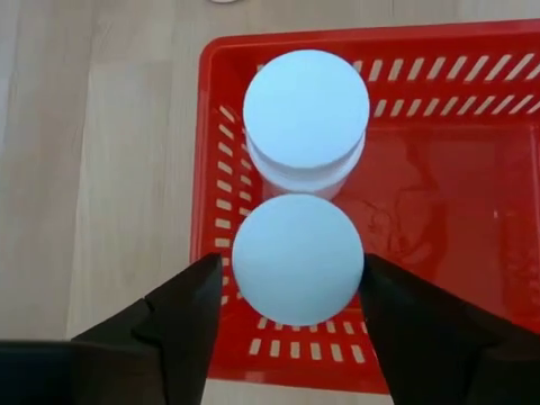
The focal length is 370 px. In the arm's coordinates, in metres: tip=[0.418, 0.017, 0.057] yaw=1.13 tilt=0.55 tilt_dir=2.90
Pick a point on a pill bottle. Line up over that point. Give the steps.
Pill bottle: pixel (297, 253)
Spot straight below the gripper: (279, 269)
Gap right in the picture: about 0.006 m
Gap up in the picture: about 0.004 m
Picture right, in the arm's axes = (cos(yaw), sin(yaw)) = (cos(1.13), sin(1.13)) = (0.427, 0.904)
Picture up, in the arm's axes = (-sin(yaw), cos(yaw)) = (-0.904, 0.427)
Move = gap right * picture right + gap up * picture up = 0.006 * (0.427, 0.904) + 0.004 * (-0.904, 0.427) = (-0.001, 0.007) m
Goal = tip + move = (0.418, 0.017) + (-0.001, 0.007) = (0.417, 0.024) m
Distance to move = sqrt((-0.001)^2 + 0.007^2) = 0.007 m
Already lined up (within 0.02 m)? 0.007 < 0.02, so yes
